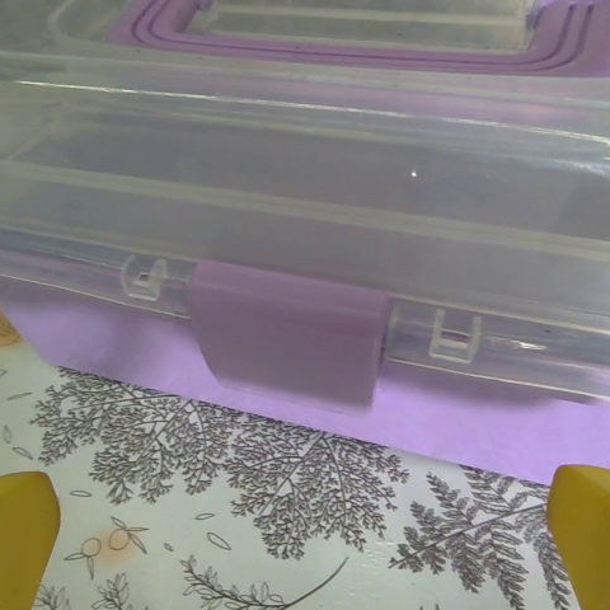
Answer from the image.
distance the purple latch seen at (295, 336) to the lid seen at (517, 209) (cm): 5.6
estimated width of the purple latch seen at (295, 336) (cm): 4.7
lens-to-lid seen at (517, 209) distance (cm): 10.0
